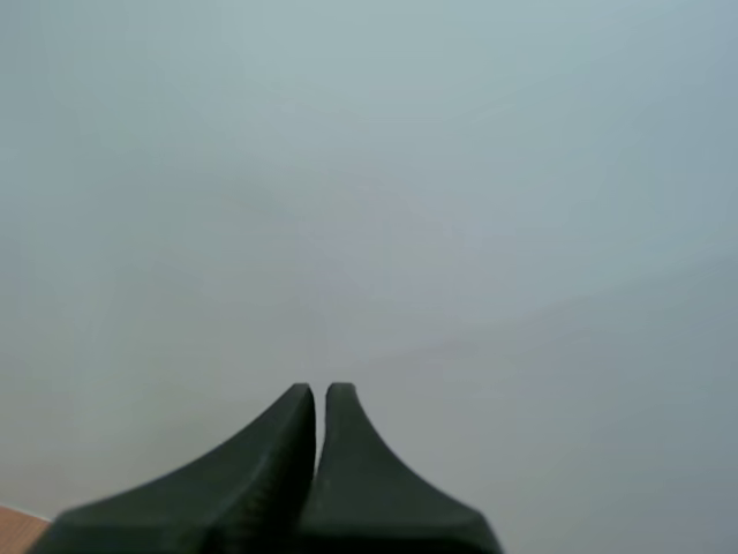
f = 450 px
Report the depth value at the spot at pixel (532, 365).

28.7 centimetres from the camera.

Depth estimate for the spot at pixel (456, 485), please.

33.5 centimetres, roughly.

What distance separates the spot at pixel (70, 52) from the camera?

Roughly 26.7 centimetres.

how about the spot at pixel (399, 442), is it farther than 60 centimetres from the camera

No

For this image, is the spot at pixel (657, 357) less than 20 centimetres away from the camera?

No

